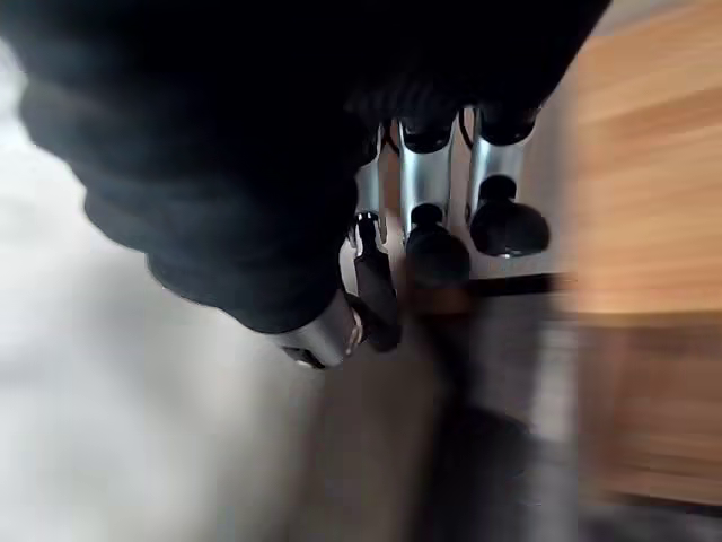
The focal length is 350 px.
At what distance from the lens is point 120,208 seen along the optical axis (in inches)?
2.46

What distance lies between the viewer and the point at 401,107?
0.074 m

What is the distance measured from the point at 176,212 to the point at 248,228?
0.012 m

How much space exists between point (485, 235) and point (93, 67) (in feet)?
0.405

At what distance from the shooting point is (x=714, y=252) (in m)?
0.228

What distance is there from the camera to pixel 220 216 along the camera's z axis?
0.061 metres

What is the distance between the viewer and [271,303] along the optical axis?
85 mm

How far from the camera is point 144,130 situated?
0.162 ft

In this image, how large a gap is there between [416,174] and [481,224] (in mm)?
31

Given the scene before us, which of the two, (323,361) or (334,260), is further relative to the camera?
(323,361)

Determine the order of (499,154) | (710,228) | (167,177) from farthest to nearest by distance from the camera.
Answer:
1. (710,228)
2. (499,154)
3. (167,177)

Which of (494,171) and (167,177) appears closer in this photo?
(167,177)

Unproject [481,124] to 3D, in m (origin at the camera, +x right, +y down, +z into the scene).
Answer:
(0.045, -0.054, 0.117)

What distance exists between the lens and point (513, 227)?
0.426ft

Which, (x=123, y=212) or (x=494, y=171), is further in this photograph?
(x=494, y=171)

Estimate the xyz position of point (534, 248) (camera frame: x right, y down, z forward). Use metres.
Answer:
(0.070, -0.014, 0.132)

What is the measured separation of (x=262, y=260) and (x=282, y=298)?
1.5 centimetres

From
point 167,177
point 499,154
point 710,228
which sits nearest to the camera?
point 167,177

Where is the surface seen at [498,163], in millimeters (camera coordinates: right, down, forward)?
(54, -44, 125)

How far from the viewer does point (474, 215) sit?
0.446 feet

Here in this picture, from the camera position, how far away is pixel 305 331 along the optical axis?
9.9cm
